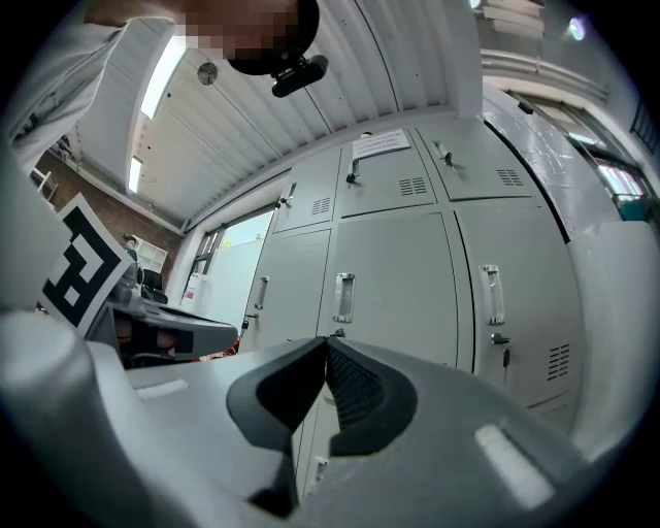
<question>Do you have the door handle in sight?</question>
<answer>yes</answer>
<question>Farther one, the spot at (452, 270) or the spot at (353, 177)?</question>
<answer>the spot at (353, 177)</answer>
